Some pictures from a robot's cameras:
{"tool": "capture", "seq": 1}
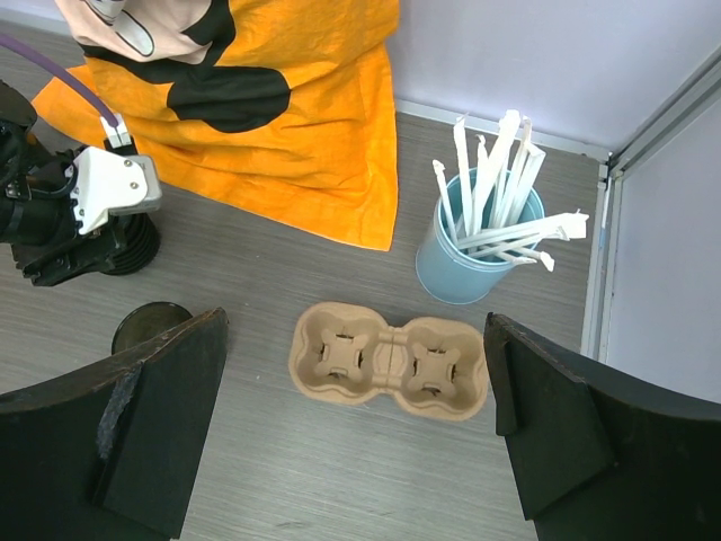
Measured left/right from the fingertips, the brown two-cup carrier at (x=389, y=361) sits 1.2 in right.
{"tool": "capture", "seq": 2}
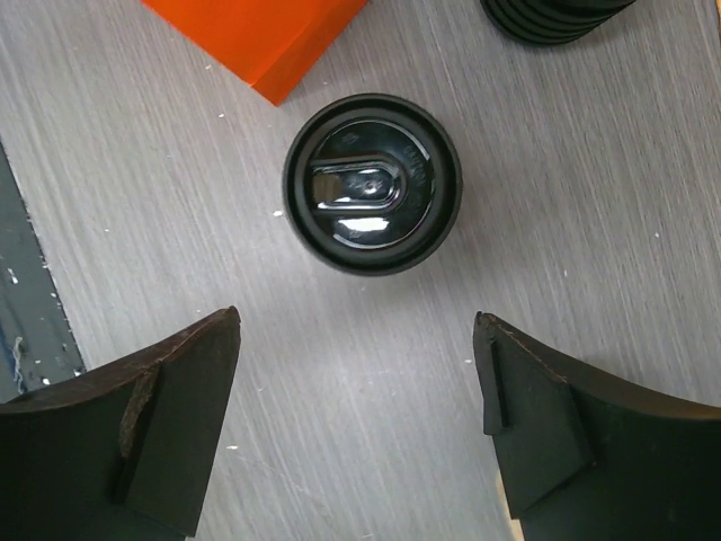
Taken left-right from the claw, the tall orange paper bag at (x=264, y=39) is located 1.9 in left.
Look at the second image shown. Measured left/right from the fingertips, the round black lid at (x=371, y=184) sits 0.3 in right.
